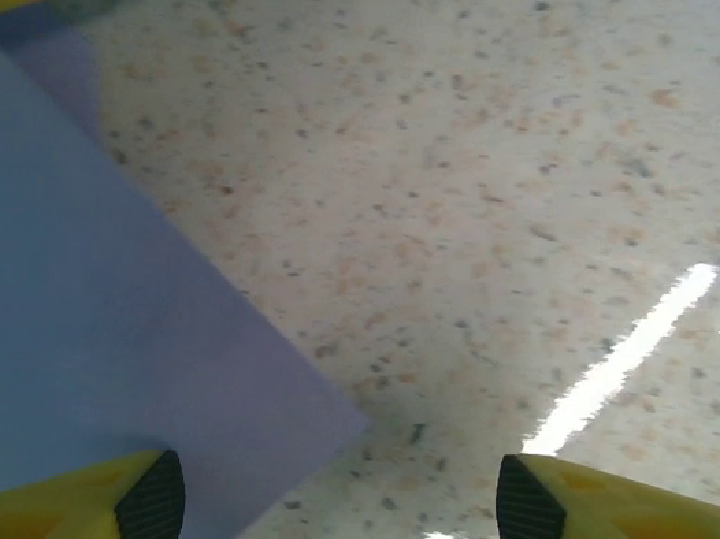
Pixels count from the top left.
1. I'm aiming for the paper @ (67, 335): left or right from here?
Left.
